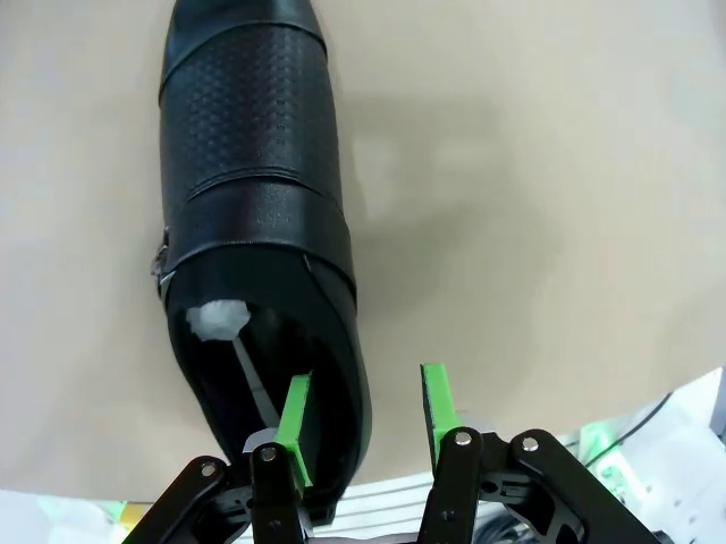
### which one closer to camera, the surface at (79, 40) or the surface at (43, 240)?
(A) the surface at (79, 40)
(B) the surface at (43, 240)
(A)

### Which sits in front relative to the camera, the surface at (474, 402) or the surface at (391, 177)?
(A) the surface at (391, 177)
(B) the surface at (474, 402)
(A)

### the surface at (513, 69) further than 400 mm from cam
(A) Yes
(B) No
(B)

### Say the depth of the surface at (278, 126).
(A) 92 mm
(B) 138 mm
(C) 206 mm
(D) 62 mm
(B)

### depth from camera for the surface at (248, 120)
(A) 252 mm
(B) 136 mm
(B)

### What's the distance between the surface at (248, 120) and the surface at (391, 177)?
(A) 182 mm
(B) 89 mm
(B)

